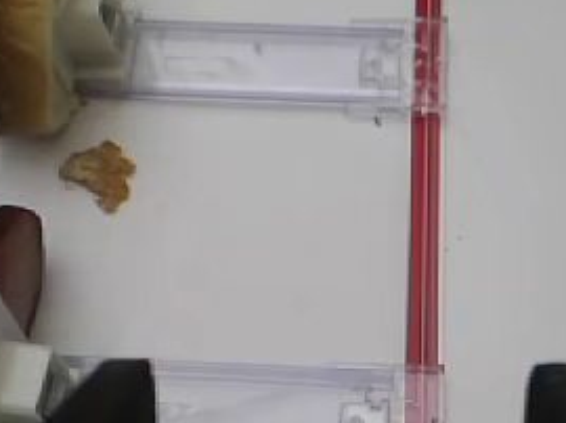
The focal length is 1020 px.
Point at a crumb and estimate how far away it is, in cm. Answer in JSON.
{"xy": [101, 168], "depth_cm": 35.9}
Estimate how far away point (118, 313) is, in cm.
33.5
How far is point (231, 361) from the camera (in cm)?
32.7
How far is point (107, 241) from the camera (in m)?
0.347
